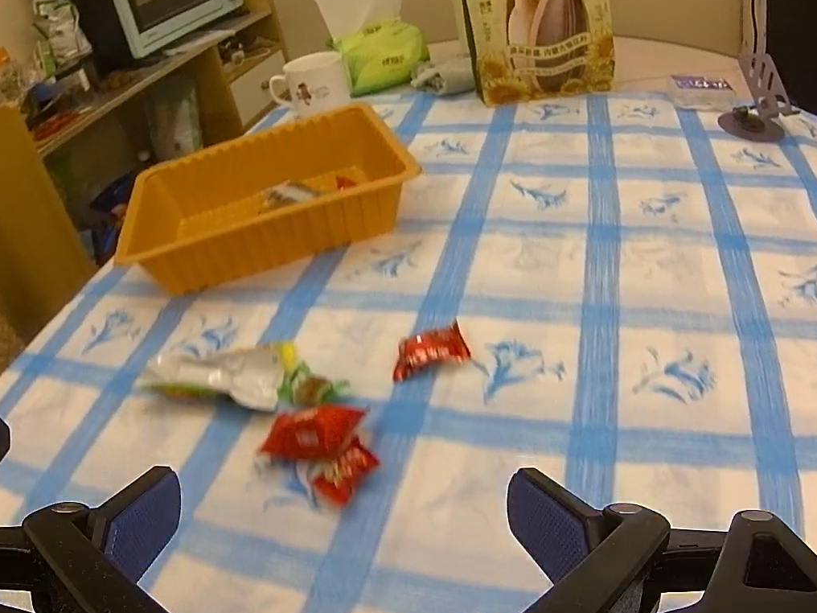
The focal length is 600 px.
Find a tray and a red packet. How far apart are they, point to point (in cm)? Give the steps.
Tray: pixel (205, 245), depth ≈ 50.2 cm
Red packet: pixel (433, 347), depth ≈ 40.0 cm
Difference in the image plane ≈ 19.7 cm
Depth difference = 50.2 - 40.0 = 10.2 cm
Total distance = √(difference in the image plane² + depth difference²) = √(19.7² + 10.2²) = 22.2 cm
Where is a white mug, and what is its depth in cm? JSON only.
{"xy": [316, 82], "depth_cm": 76.5}
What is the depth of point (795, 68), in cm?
79.7
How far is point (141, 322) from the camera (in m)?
0.53
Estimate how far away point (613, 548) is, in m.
0.08
